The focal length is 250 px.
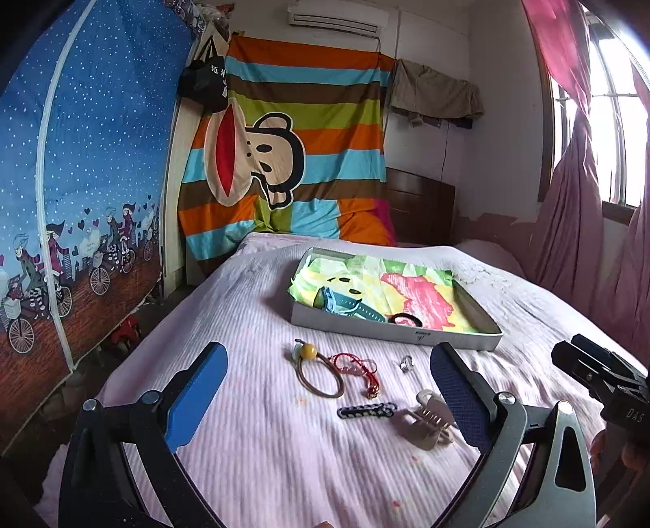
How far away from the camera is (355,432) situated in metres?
0.183

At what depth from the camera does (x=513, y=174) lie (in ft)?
3.825

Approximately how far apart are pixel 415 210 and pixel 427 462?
1835 mm

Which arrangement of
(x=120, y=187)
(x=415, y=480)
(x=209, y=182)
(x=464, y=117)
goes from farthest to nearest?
(x=464, y=117), (x=209, y=182), (x=120, y=187), (x=415, y=480)

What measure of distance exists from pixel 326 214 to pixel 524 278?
46.09 inches

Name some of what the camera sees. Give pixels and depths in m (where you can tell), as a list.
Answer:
- black braided clip (367,410): 0.209 m
- blue fabric wardrobe (81,182)
- yellow bead (308,351): 0.253 m
- small silver ring (406,362)
- striped sheet (305,142): 1.478 m
- red string bracelet (355,360)

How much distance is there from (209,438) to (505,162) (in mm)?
1908

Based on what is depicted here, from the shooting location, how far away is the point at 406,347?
1.057ft

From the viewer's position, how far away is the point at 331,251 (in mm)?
544

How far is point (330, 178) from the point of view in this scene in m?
1.491

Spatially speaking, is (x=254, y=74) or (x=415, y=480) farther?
(x=254, y=74)

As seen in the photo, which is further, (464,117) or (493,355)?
(464,117)

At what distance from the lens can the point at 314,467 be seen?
144 mm

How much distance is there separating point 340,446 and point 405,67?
2.187 m

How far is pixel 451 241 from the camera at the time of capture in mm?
1844

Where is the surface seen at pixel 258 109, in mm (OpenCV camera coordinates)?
(-448, -1078, 1330)

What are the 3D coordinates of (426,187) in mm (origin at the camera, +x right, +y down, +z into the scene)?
(770, -669, 1735)

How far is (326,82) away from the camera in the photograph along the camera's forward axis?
1394 millimetres
